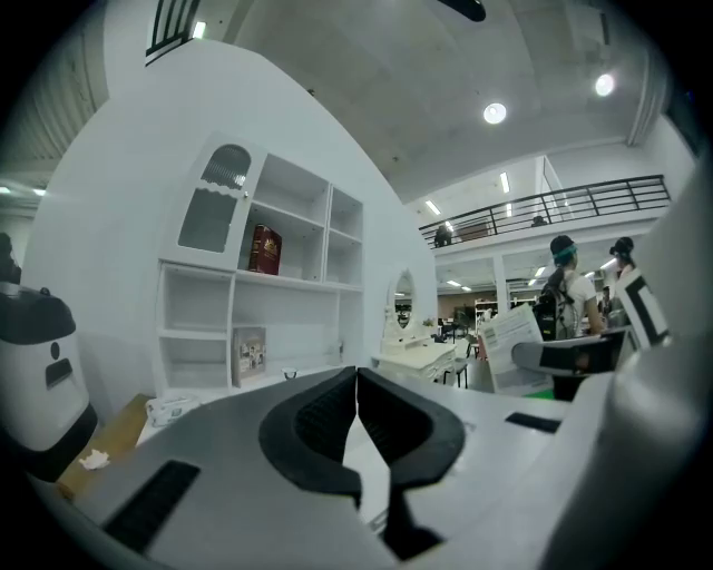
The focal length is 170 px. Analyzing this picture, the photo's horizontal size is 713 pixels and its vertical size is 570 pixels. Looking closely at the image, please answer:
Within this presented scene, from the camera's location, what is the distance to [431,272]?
2552mm

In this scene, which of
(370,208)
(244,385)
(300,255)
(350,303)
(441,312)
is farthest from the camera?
(441,312)

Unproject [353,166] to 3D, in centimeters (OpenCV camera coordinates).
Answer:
(-2.6, -120.1, 149.5)

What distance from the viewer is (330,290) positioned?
104.5 centimetres

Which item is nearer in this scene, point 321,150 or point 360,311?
point 360,311

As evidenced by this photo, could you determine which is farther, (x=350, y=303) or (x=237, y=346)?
(x=350, y=303)

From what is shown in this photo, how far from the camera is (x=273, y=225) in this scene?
84.6cm

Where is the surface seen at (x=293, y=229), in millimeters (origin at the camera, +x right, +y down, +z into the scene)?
(-360, -317, 908)

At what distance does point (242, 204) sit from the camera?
599 mm

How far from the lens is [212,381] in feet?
1.909

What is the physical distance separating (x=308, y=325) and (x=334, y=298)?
280mm

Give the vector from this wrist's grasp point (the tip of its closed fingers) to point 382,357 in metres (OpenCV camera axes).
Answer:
(0.220, 0.578, 1.265)

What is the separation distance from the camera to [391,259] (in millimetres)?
1772

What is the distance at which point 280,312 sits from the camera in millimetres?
937

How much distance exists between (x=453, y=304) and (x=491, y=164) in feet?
16.556

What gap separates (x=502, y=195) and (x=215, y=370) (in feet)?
23.298

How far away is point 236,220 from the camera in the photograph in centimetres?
58.4

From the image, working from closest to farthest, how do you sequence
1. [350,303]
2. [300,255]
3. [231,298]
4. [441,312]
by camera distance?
[231,298] → [300,255] → [350,303] → [441,312]

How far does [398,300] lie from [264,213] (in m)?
1.522

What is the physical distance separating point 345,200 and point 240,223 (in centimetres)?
74.1

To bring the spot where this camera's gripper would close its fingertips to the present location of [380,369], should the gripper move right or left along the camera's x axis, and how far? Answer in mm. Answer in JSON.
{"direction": "right", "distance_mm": 202}

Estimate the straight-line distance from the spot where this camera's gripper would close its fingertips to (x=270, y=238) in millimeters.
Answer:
802

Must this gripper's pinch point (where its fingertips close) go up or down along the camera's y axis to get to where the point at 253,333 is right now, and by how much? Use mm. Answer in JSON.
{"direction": "down", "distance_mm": 185}

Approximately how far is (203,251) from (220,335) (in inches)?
12.93

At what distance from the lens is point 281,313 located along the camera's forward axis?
0.941 metres

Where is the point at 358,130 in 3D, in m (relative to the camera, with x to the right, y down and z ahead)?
(0.051, -4.169, 3.598)

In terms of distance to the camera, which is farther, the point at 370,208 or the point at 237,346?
the point at 370,208
